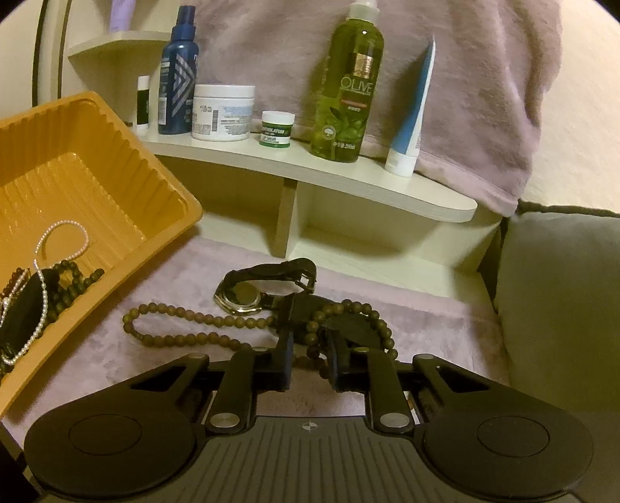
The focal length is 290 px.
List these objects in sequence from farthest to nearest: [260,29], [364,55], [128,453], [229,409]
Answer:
1. [260,29]
2. [364,55]
3. [229,409]
4. [128,453]

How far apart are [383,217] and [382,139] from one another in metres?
0.095

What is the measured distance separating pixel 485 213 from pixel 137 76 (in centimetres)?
49.2

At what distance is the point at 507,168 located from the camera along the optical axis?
23.7cm

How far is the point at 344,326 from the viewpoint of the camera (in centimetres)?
18.7

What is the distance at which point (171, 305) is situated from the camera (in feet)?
0.682

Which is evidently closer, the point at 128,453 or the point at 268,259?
the point at 128,453

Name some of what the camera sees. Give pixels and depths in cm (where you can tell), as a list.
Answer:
- brown bead necklace (182, 313)
- mauve towel (426, 310): 25.8 cm
- orange tray (116, 155): 23.7 cm
- black watch (248, 296): 22.6 cm

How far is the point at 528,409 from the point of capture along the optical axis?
0.050m

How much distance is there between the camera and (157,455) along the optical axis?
0.137 ft

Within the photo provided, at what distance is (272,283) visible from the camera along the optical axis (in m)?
0.244

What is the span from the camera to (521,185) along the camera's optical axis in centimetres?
24.2

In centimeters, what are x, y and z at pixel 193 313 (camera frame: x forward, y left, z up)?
(20.7, 8.5, -3.3)

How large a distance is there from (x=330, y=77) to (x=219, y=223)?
20.4cm

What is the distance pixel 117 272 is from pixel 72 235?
0.330 feet

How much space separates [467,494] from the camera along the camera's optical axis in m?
0.032

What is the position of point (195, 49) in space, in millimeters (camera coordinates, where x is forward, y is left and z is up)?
(226, 118, 235)

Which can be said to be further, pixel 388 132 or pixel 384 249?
pixel 384 249
